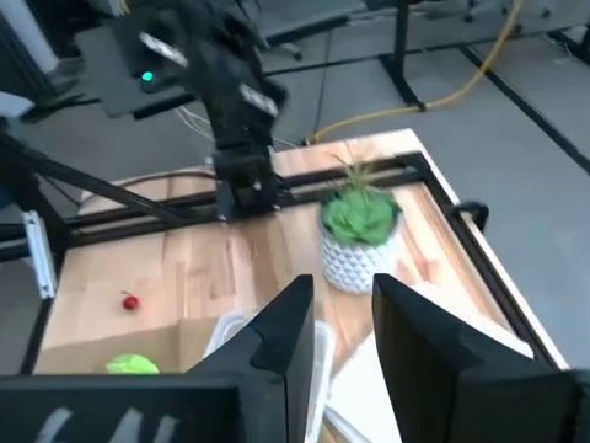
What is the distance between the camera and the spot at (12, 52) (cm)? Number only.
276.3

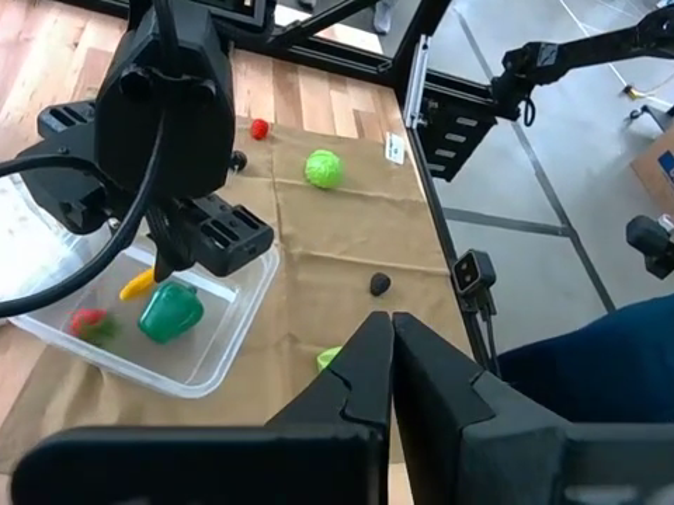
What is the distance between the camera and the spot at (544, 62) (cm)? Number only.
81.4

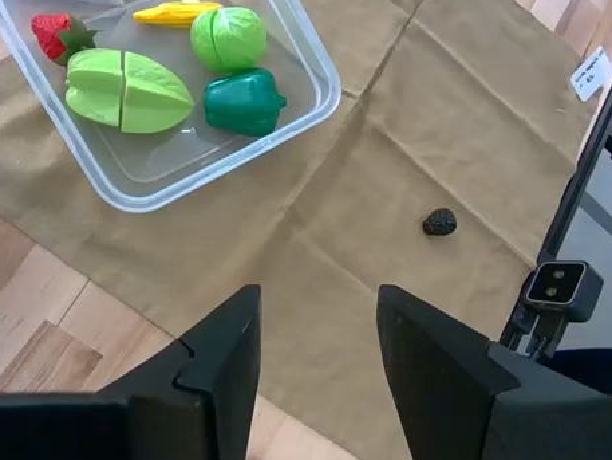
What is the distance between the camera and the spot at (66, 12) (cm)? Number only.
28.6

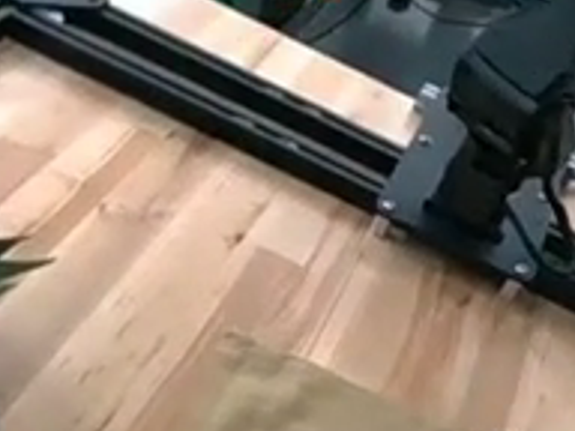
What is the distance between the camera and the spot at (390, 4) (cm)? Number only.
293.8

